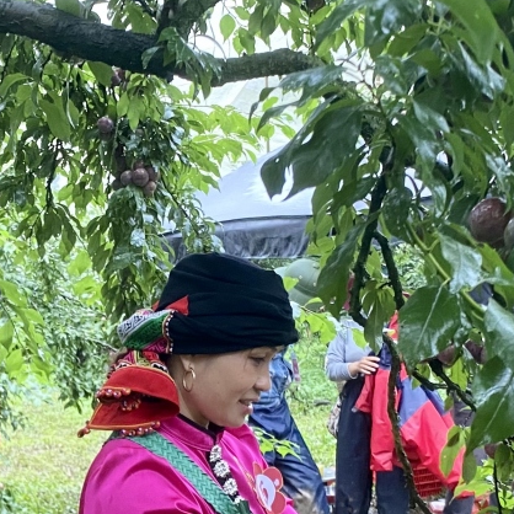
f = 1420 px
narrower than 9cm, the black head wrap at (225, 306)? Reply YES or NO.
NO.
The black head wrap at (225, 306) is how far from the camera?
Approximately 226.9cm.
